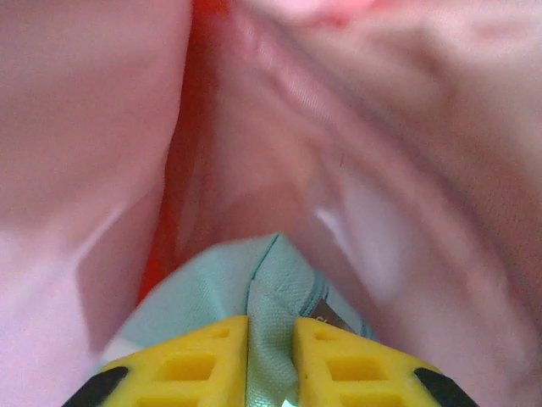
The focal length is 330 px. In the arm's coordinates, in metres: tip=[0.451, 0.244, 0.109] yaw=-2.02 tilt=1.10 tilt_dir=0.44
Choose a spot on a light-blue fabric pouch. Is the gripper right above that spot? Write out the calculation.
Light-blue fabric pouch: pixel (211, 288)
Spot straight below the gripper: (273, 335)
Gap right in the picture ≈ -0.013 m
Gap up in the picture ≈ 0.013 m
Picture right, in the arm's axes = (cos(yaw), sin(yaw)) = (cos(-2.02), sin(-2.02)) = (-0.434, -0.901)
Picture up, in the arm's axes = (-sin(yaw), cos(yaw)) = (0.901, -0.434)
Move = gap right × picture right + gap up × picture up = -0.013 × (-0.434, -0.901) + 0.013 × (0.901, -0.434) = (0.017, 0.006) m
Target = tip + move = (0.451, 0.244) + (0.017, 0.006) = (0.468, 0.250) m
Distance to move = √(0.017² + 0.006²) = 0.018 m
Lined up (within 0.02 m)? 0.018 < 0.02, so yes
